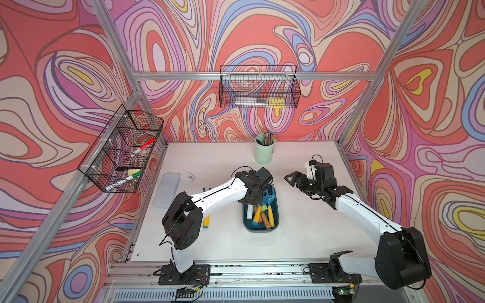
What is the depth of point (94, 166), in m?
0.638
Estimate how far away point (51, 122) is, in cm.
53.4
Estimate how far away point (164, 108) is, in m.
1.067
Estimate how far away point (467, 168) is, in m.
0.558
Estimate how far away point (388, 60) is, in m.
0.842
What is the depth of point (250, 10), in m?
0.740
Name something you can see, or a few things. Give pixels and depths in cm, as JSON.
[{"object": "green circuit board", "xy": [188, 291], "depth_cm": 71.7}, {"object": "pens in cup", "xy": [268, 138], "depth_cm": 102.9}, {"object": "black wire side basket", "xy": [115, 163], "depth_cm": 75.3}, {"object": "clear box in basket", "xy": [246, 102], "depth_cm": 83.8}, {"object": "mint green pen cup", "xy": [264, 143], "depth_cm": 106.0}, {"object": "black wire back basket", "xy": [260, 86], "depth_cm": 98.9}]
